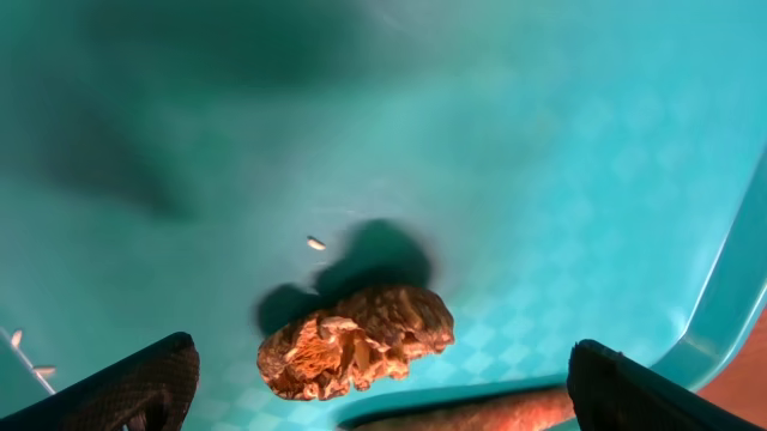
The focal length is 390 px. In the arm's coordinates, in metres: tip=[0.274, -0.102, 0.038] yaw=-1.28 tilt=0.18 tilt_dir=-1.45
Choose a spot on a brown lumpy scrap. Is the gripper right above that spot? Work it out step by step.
Brown lumpy scrap: pixel (352, 345)
Spot straight below the gripper: (359, 254)
Error right in the picture ≈ -0.004 m
Error up in the picture ≈ -0.025 m
Picture right, in the arm's axes = (cos(yaw), sin(yaw)) = (cos(-1.28), sin(-1.28)) = (0.287, -0.958)
Picture up, in the arm's axes = (-sin(yaw), cos(yaw)) = (0.958, 0.287)
Move = error right * picture right + error up * picture up = -0.004 * (0.287, -0.958) + (-0.025) * (0.958, 0.287) = (-0.025, -0.003) m
Goal = tip + move = (0.274, -0.102) + (-0.025, -0.003) = (0.249, -0.105) m
Distance to move = sqrt((-0.025)^2 + (-0.003)^2) = 0.025 m
Lined up (within 0.02 m)? 0.025 >= 0.02, so no
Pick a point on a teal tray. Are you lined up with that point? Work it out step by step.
Teal tray: pixel (507, 143)
Spot straight below the gripper: (359, 254)
Error right in the picture ≈ 0.048 m
Error up in the picture ≈ 0.038 m
Picture right, in the arm's axes = (cos(yaw), sin(yaw)) = (cos(-1.28), sin(-1.28)) = (0.287, -0.958)
Picture up, in the arm's axes = (-sin(yaw), cos(yaw)) = (0.958, 0.287)
Move = error right * picture right + error up * picture up = 0.048 * (0.287, -0.958) + 0.038 * (0.958, 0.287) = (0.050, -0.035) m
Goal = tip + move = (0.274, -0.102) + (0.050, -0.035) = (0.324, -0.137) m
Distance to move = sqrt(0.050^2 + (-0.035)^2) = 0.061 m
Lined up (within 0.02 m)? 0.061 >= 0.02, so no
